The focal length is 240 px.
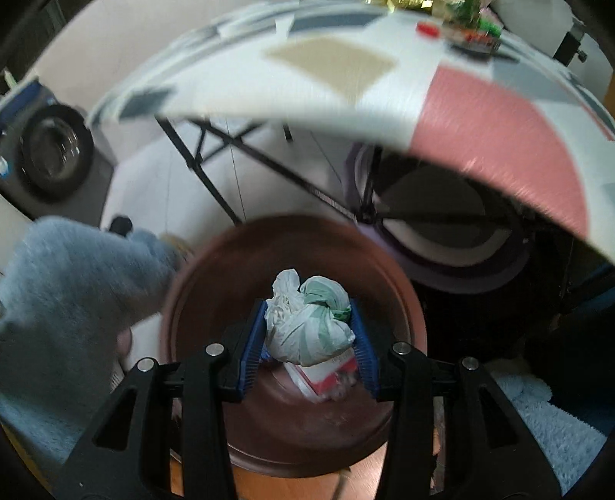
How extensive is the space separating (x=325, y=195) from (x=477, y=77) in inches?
10.23

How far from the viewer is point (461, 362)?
0.063 m

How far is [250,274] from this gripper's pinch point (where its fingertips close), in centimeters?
19.2

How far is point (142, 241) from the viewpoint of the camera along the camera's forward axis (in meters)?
0.371

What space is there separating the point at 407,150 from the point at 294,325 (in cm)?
8.5

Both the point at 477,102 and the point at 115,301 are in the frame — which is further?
the point at 115,301

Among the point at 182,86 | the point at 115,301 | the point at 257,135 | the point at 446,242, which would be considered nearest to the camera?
the point at 182,86

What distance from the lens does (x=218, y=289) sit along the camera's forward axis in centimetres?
28.2

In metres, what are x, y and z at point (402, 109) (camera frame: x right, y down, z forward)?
(0.036, -0.052, 0.074)

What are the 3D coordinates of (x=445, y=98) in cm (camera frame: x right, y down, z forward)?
(5.7, -6.1, 7.1)

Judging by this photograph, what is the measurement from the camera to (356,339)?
9.7 centimetres

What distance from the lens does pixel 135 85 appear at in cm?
18.4

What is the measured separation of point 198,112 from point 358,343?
145 mm

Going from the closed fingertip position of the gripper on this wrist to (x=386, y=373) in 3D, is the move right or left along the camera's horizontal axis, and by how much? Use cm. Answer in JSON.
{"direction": "right", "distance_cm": 2.5}

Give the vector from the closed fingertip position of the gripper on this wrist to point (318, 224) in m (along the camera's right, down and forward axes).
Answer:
(0.010, -0.058, 0.104)

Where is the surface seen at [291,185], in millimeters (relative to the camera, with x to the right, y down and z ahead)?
(-49, -186, 705)

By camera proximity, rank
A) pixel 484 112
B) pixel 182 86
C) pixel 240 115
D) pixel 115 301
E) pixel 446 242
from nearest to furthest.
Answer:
pixel 484 112 → pixel 240 115 → pixel 182 86 → pixel 115 301 → pixel 446 242

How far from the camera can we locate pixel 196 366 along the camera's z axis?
6.5 cm

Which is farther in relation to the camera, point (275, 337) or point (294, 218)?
point (294, 218)

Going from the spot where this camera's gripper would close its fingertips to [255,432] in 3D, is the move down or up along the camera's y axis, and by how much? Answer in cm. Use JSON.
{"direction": "down", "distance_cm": 19.1}

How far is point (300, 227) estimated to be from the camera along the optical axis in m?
0.241

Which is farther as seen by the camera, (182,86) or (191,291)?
(191,291)

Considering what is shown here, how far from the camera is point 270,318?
4.28 inches

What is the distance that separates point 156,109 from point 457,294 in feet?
1.596

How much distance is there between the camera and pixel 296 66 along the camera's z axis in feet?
0.319

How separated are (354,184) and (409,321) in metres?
0.305

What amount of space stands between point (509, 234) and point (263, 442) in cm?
50.7
